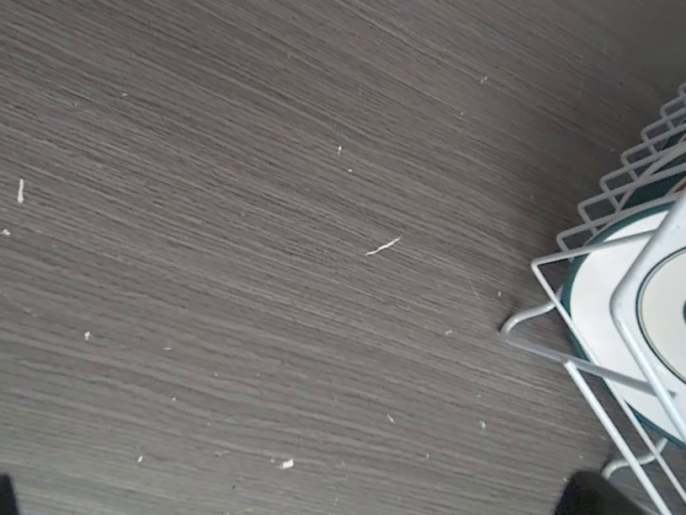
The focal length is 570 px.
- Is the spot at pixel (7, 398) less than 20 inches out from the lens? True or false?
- true
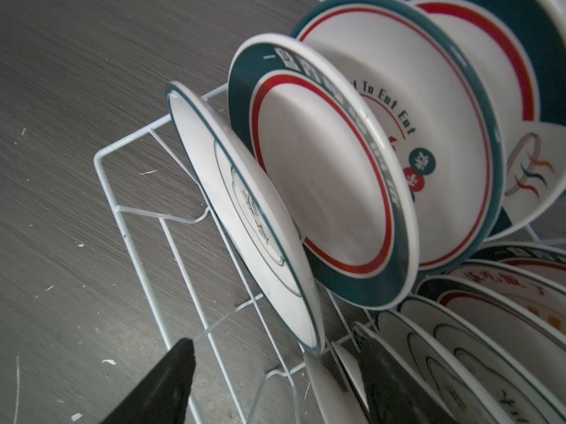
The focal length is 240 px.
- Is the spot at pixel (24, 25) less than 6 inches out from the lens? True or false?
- false
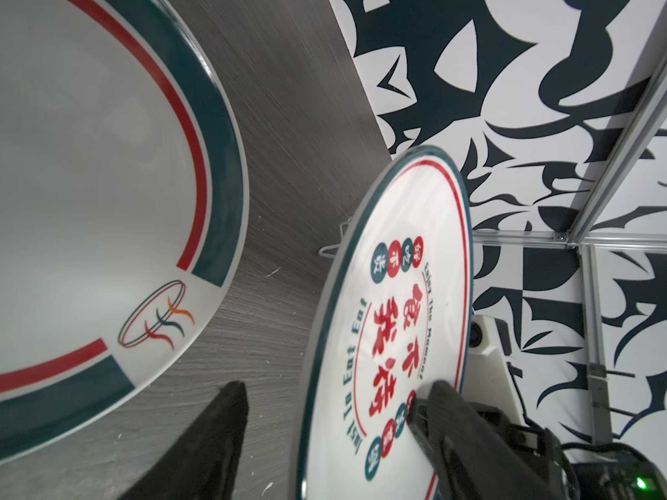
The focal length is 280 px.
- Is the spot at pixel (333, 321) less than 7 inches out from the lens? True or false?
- true
